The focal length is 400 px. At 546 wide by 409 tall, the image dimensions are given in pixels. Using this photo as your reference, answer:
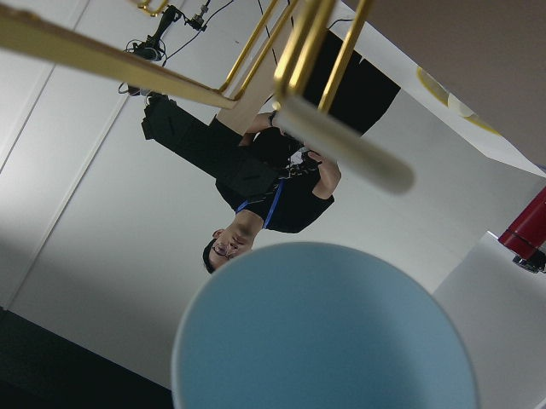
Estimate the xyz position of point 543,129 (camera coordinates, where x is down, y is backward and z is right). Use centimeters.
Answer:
(-9.0, -46.7, 32.1)

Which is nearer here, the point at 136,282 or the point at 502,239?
the point at 502,239

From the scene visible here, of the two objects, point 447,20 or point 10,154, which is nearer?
point 447,20

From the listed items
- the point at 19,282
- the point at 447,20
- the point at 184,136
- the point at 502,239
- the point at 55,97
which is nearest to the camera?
the point at 447,20

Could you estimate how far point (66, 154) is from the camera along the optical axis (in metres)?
2.378

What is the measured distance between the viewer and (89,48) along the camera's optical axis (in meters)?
0.099

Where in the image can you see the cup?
(324, 333)

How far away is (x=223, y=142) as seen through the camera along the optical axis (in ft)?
3.778

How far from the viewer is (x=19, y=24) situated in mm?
85

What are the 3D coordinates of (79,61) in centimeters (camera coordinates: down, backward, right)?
(-3.7, -10.0, -4.9)

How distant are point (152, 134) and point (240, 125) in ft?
0.819

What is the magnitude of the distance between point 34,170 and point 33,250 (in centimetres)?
54.1

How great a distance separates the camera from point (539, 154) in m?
0.559

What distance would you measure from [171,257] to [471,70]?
7.919 feet

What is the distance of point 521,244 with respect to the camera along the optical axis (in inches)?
29.49

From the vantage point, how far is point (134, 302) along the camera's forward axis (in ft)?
8.901

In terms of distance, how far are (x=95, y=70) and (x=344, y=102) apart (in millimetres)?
1538

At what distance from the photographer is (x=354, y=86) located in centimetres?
154.9
